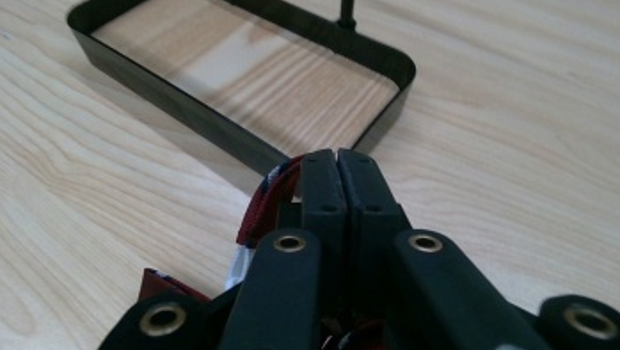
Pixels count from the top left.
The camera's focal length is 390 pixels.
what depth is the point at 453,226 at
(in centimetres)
18.9 centimetres

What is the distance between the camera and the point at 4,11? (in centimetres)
28.1 centimetres

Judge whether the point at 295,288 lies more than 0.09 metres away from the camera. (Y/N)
N

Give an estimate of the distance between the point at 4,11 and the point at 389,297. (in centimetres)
35.0 centimetres

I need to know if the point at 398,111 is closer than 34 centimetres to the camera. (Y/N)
Y

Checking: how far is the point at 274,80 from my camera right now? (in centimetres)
22.9 centimetres

